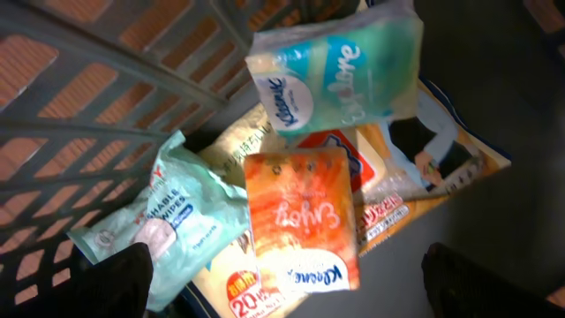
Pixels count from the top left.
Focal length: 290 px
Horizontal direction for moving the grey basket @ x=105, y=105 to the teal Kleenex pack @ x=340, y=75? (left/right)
right
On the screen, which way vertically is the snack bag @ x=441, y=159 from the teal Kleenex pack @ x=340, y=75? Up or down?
down
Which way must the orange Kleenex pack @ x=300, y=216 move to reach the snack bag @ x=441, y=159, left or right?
right
